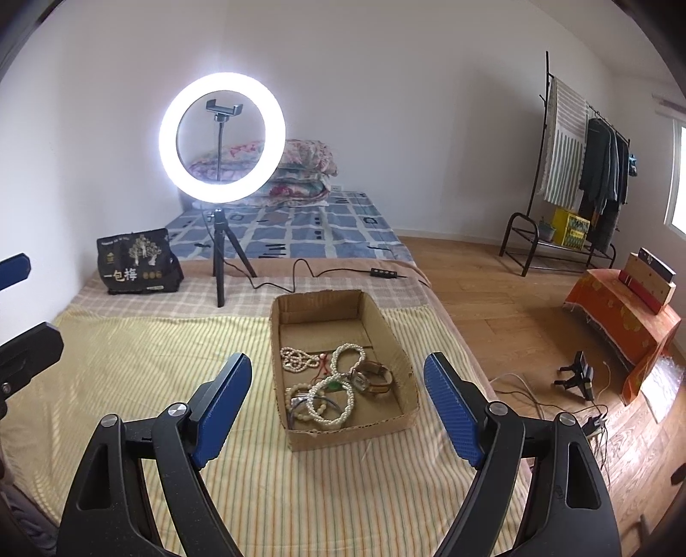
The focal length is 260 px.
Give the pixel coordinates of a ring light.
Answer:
(222,137)

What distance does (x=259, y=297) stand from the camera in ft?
1.81

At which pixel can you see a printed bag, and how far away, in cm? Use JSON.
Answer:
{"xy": [137, 263], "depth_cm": 49.6}

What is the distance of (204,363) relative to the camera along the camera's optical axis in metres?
0.38

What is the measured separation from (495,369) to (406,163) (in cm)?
137.8

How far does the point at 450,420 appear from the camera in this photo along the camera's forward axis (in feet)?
0.26

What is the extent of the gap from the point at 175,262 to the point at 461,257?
5.422 ft

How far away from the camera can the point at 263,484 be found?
0.23 m

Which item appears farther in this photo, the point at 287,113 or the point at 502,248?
the point at 502,248

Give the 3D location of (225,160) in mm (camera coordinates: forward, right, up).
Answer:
(1050, -520, 581)

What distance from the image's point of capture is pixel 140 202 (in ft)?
2.56

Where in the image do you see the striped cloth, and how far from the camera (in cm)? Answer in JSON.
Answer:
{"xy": [172, 364], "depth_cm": 36.3}

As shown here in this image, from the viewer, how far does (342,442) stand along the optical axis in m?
0.28

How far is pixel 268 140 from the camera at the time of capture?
1.322ft

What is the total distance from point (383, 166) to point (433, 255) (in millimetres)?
667

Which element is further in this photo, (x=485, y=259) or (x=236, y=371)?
(x=485, y=259)

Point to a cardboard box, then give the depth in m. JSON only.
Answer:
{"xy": [320, 306], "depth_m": 0.477}

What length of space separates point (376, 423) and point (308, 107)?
168.9cm

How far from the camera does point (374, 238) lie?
95.1 cm

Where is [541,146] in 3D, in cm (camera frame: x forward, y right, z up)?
(115.1, 132.8, 90.3)

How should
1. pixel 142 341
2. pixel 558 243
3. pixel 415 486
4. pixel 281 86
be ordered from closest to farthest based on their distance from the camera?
pixel 415 486, pixel 142 341, pixel 281 86, pixel 558 243
